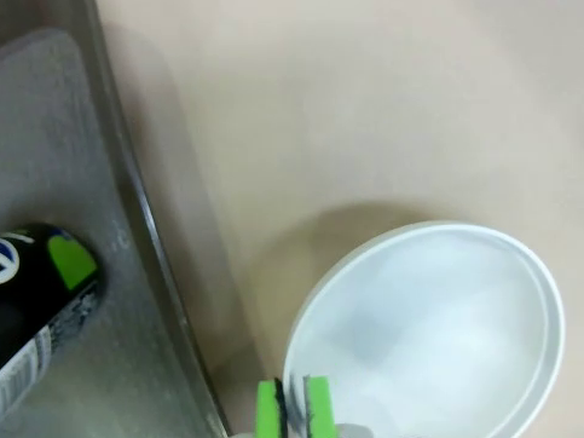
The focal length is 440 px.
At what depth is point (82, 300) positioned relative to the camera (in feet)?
0.50

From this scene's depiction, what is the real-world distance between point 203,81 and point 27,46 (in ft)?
0.28

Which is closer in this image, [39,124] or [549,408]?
[39,124]

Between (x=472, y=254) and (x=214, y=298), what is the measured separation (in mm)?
108

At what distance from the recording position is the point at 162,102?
0.554ft

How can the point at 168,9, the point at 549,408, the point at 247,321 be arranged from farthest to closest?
the point at 549,408, the point at 247,321, the point at 168,9

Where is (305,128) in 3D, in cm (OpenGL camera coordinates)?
(0.5, 3.6, -17.4)

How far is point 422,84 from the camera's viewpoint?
174 mm

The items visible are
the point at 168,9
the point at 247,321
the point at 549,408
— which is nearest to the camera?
the point at 168,9

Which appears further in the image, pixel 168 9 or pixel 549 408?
pixel 549 408

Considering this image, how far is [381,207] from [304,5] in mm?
90

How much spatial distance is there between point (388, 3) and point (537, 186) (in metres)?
0.11

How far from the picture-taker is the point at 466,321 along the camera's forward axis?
0.17m

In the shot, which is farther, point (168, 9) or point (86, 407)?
point (86, 407)

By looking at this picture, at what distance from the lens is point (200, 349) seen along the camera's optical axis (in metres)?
0.18

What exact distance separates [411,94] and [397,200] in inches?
1.77

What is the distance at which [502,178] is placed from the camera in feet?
0.60

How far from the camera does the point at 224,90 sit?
0.556ft

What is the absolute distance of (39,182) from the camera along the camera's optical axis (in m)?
0.17

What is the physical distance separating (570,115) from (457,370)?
133 millimetres

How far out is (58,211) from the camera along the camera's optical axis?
0.563 feet

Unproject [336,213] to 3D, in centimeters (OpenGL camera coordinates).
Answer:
(1.9, 0.2, -18.1)

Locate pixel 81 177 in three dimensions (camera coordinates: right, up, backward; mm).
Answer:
(-88, 18, -170)
